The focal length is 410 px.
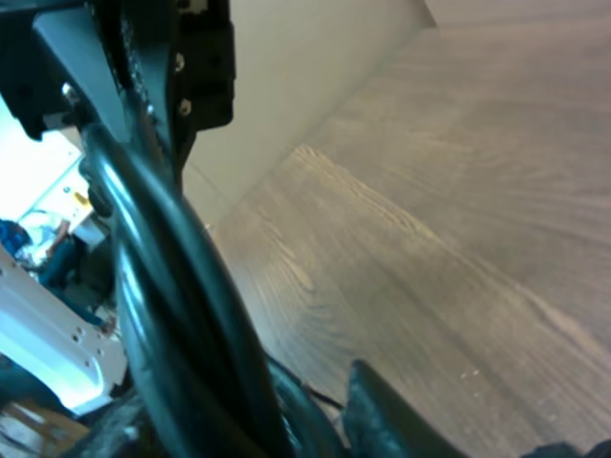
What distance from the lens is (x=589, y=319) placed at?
33.8cm

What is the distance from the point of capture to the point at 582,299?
35.1 centimetres

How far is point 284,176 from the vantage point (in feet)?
2.97

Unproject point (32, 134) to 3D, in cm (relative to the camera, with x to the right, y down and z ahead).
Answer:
(-12.3, -4.3, 17.6)

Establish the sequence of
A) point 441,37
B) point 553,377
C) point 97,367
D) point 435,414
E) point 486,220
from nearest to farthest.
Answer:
point 553,377, point 435,414, point 97,367, point 486,220, point 441,37

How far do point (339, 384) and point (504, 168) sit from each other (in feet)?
1.03

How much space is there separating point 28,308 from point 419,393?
0.36m

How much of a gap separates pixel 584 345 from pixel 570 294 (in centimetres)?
4.7

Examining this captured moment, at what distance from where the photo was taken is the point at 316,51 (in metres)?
0.91

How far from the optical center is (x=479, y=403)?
346mm

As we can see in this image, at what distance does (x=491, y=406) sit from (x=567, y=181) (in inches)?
9.60

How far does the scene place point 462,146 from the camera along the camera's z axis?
1.903 feet

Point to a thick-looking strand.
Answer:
(169, 280)

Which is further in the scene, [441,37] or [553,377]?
[441,37]

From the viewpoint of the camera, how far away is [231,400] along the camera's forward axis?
0.227 ft

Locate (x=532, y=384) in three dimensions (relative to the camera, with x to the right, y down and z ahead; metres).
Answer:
(0.175, 0.120, 0.332)

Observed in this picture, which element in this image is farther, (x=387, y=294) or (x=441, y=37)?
(x=441, y=37)

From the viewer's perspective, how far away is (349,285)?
0.54 meters
